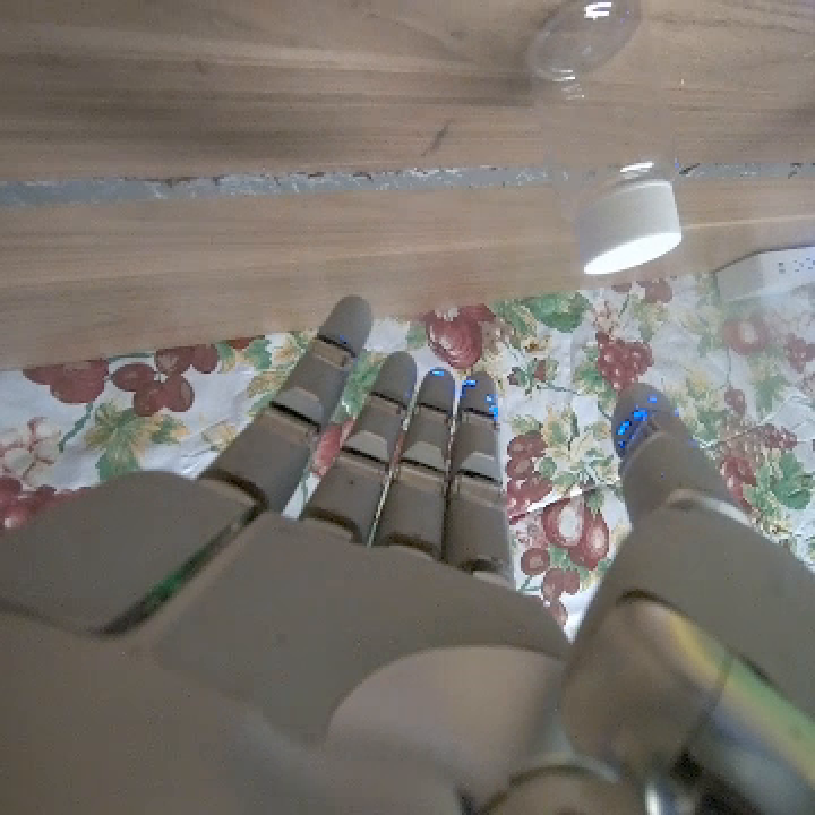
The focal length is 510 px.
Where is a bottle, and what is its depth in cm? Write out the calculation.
Pixel: (621, 222)
Endpoints: (547, 146), (669, 121)
Span in the image = sqrt((669 - 547)^2 + (146 - 121)^2) = 125 px
Real span: about 4.4 cm
Depth = focal length * real span / span in the image = 510 * 4.4 / 125 = 18.0 cm
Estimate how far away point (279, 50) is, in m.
0.159
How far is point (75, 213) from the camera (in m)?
0.215
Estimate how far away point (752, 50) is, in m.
0.224
